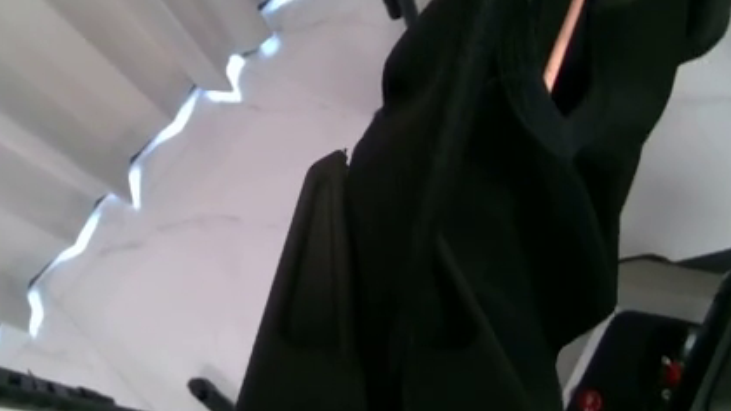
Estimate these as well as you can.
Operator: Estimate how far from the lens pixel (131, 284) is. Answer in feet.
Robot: 4.3 feet.
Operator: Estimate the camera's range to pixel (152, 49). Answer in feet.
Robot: 4.4 feet.
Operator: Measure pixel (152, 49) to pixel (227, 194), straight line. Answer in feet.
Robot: 1.3 feet.
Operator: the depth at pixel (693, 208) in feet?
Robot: 3.6 feet.
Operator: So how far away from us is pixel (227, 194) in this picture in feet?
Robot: 4.5 feet.
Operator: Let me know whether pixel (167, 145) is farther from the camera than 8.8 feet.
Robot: No.
